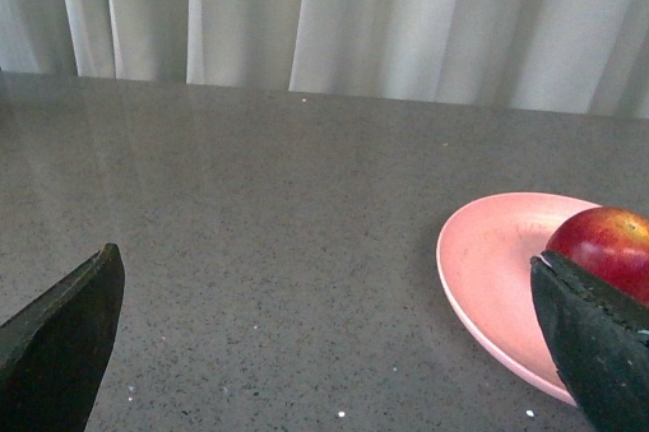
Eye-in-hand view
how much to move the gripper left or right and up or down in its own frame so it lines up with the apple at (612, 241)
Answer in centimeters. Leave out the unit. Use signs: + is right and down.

+23.7, +16.7

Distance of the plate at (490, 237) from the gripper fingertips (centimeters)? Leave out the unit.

40.6

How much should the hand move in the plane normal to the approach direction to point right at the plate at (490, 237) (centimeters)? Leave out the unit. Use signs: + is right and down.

+18.6, +22.2

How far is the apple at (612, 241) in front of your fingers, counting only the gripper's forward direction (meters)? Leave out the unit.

0.211

